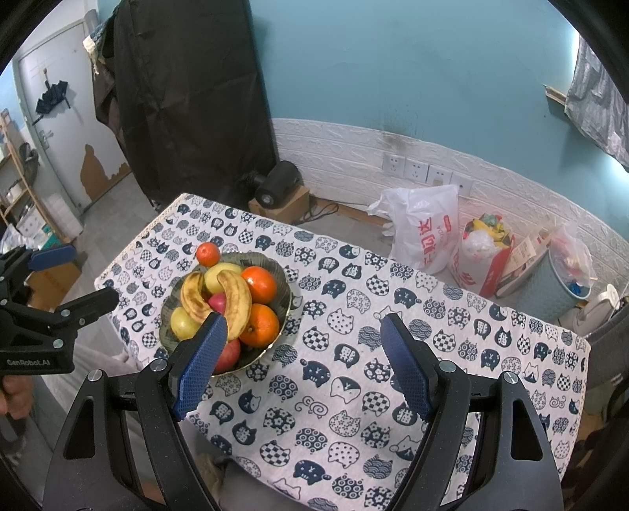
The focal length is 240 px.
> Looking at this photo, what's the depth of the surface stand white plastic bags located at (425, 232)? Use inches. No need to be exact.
28 in
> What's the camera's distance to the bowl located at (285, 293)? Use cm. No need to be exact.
38 cm
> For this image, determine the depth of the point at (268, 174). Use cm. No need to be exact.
101 cm
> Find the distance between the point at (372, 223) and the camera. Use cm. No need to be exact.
102 cm
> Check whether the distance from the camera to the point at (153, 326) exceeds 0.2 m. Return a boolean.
true
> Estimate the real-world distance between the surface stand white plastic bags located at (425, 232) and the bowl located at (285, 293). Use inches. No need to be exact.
22 in
